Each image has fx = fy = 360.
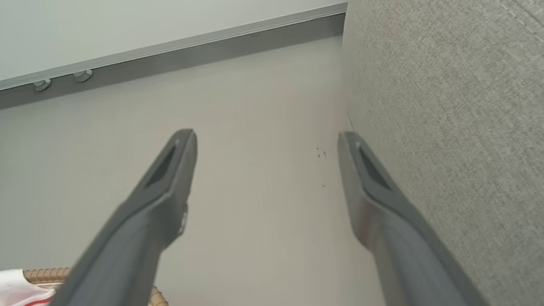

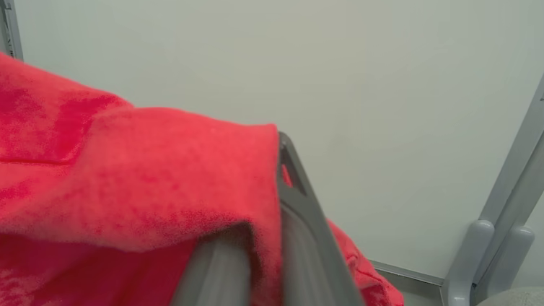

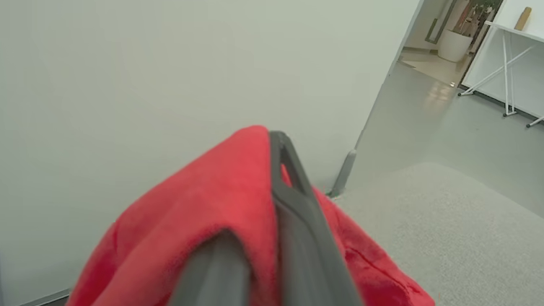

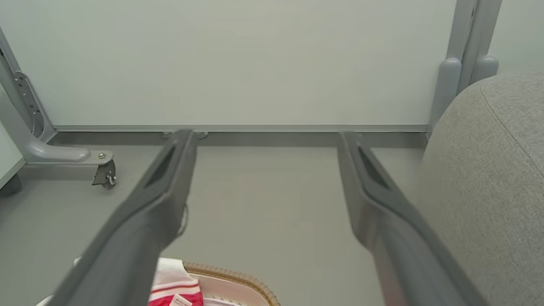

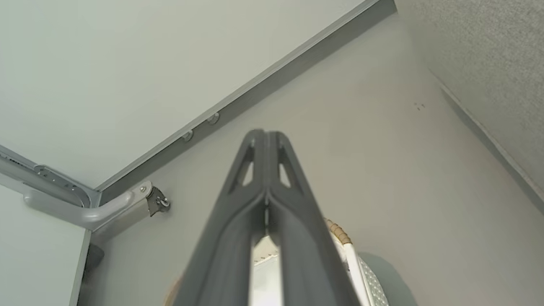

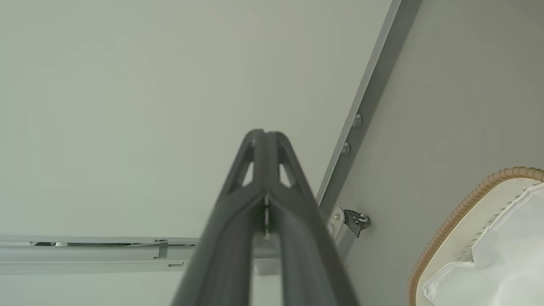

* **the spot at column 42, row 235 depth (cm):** 92
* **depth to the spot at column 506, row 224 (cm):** 44
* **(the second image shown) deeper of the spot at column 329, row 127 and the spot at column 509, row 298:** spot at column 329, row 127
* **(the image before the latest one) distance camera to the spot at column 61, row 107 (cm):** 77
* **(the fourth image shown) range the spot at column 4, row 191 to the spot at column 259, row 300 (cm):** 73
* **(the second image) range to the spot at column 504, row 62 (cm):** 53
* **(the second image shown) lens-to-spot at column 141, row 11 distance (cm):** 61
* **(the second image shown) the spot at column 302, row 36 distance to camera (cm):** 57
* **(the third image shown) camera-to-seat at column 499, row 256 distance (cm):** 64
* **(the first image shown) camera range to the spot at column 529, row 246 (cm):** 15
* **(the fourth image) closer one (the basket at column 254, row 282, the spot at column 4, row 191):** basket at column 254, row 282
